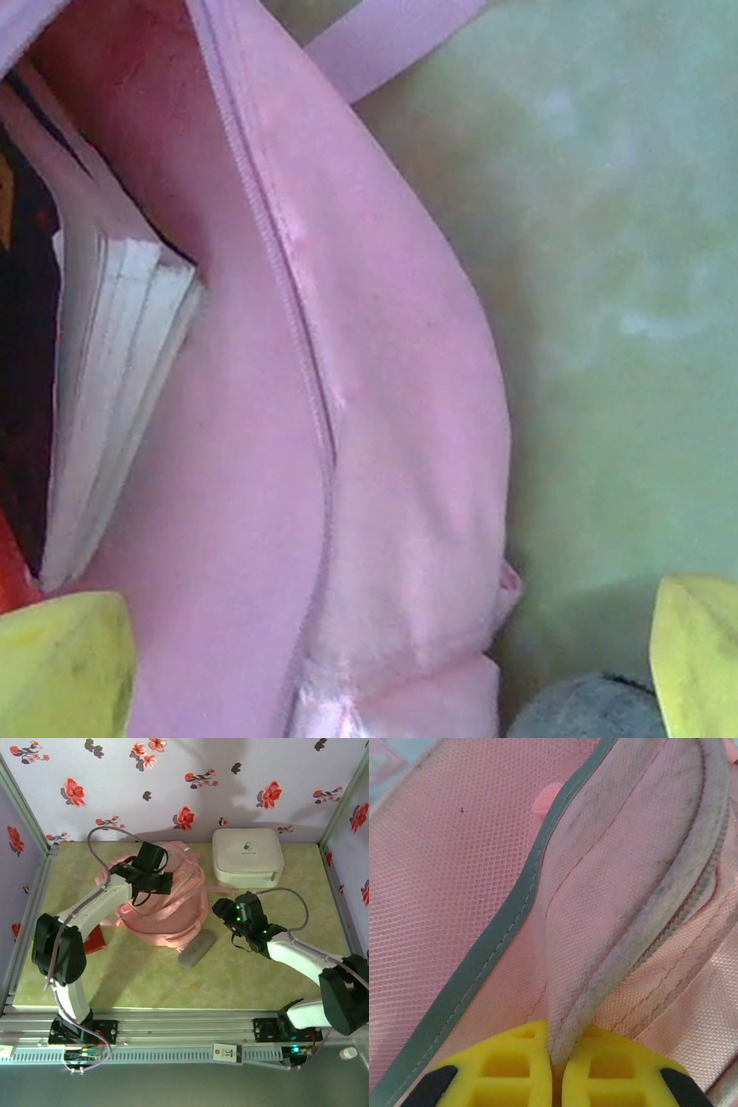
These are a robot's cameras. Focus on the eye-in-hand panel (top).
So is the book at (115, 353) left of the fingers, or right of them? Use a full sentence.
Measured against the claw, the book at (115, 353) lies left.

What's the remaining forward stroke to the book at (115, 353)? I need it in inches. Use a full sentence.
Ignoring sideways offset, the book at (115, 353) is ahead of the fingertips along the gripper's pointing direction by 6.3 in.

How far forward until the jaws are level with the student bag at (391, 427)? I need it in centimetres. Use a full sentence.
Along where the gripper points, the separation between its tips and the student bag at (391, 427) is 9.0 cm.

